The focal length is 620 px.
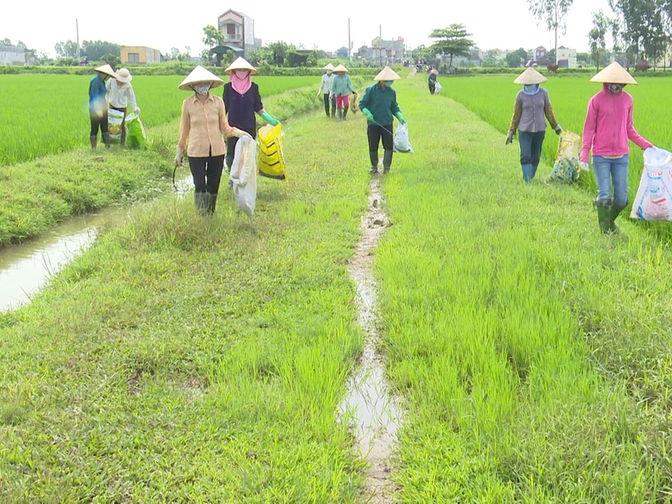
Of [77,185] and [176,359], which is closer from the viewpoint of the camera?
[176,359]

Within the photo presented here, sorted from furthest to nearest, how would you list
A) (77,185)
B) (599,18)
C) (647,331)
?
(599,18) > (77,185) > (647,331)

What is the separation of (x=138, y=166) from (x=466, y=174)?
4964mm

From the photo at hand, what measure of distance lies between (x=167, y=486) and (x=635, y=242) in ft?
13.7

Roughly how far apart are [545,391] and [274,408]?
124 cm

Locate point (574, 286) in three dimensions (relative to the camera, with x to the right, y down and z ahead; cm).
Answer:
(157, 23, 415)

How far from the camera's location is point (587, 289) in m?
3.99

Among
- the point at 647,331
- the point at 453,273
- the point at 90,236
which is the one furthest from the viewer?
the point at 90,236

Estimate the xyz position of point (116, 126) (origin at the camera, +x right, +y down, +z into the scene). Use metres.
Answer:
(-3.63, -2.07, 10.22)

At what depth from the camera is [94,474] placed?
7.95ft

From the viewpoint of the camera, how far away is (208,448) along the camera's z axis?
259cm

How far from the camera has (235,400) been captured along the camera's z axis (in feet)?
9.50

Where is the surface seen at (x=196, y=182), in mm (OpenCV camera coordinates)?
(-1386, -689, 6153)

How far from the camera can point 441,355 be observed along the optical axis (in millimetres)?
3297

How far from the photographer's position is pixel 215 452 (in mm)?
2575

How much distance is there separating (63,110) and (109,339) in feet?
40.2

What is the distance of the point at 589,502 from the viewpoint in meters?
2.19

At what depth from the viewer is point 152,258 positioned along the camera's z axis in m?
4.99

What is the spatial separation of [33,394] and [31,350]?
1.87ft

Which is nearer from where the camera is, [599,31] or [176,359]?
[176,359]

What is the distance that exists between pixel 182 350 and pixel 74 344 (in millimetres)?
609

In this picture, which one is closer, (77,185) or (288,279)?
(288,279)

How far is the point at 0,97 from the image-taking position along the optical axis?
1804cm
